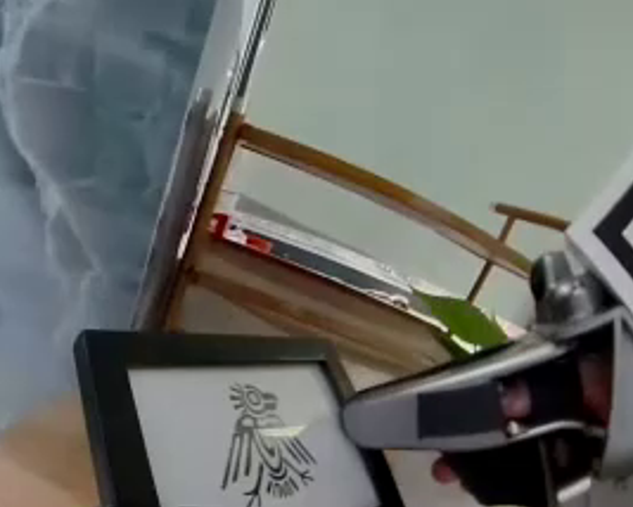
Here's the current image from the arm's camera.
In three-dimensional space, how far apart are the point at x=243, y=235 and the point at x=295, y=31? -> 0.540 m.
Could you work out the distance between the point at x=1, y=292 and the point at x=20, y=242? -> 0.054 m.
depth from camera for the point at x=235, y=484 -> 0.110 m.
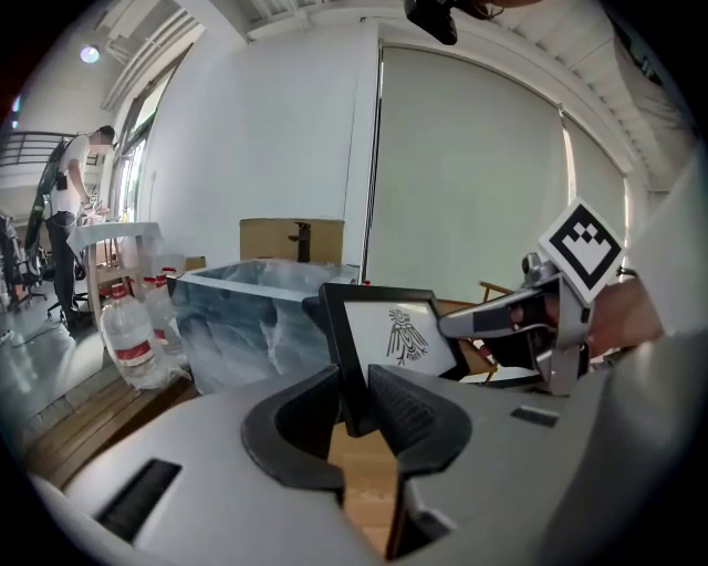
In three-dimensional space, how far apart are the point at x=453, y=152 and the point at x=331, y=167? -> 0.798 m.
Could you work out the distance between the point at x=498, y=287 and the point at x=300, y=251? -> 0.944 m.
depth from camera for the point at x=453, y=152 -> 0.810 m.
